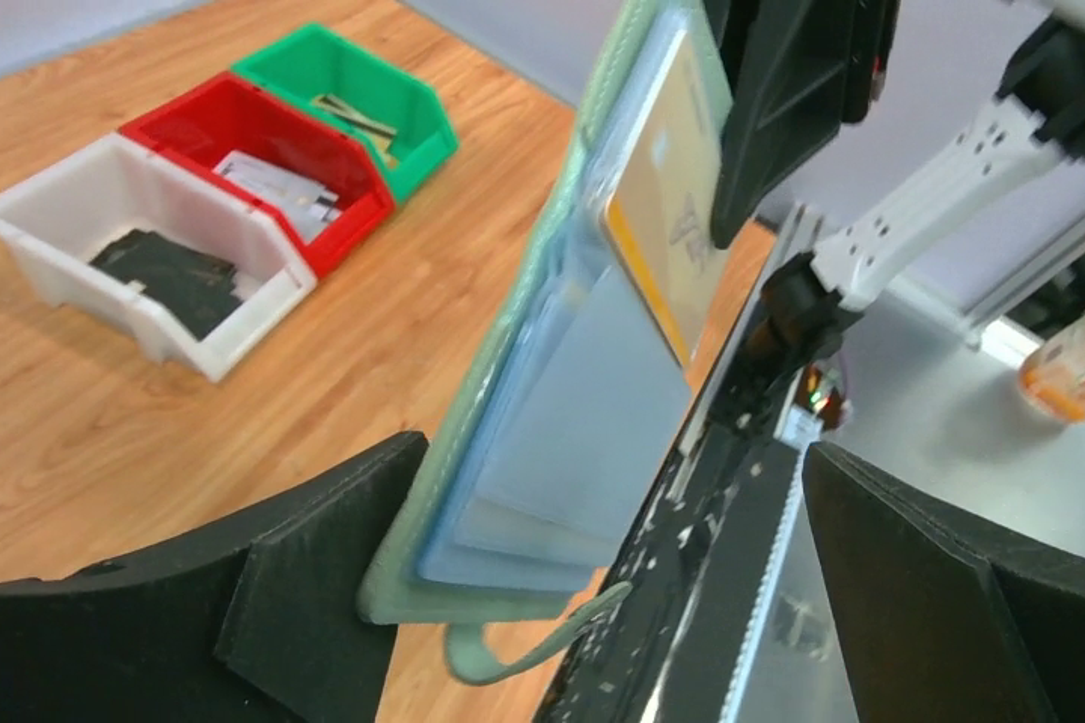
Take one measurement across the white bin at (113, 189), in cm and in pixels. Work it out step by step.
True span ≈ 12.9 cm
Opposite edges: (104, 319), (184, 171)
Span in pixels = √((184 − 104)² + (319 − 171)²) = 168 px
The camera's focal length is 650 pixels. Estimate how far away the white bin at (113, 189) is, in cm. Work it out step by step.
Distance = focal length × true span ÷ span in pixels = 650 × 12.9 ÷ 168 = 49.9 cm
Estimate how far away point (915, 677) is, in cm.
9.2
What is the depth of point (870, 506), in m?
0.108
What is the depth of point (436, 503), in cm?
10.8
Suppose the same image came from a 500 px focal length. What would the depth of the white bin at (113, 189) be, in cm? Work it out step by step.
Distance = focal length × true span ÷ span in pixels = 500 × 12.9 ÷ 168 = 38.4 cm
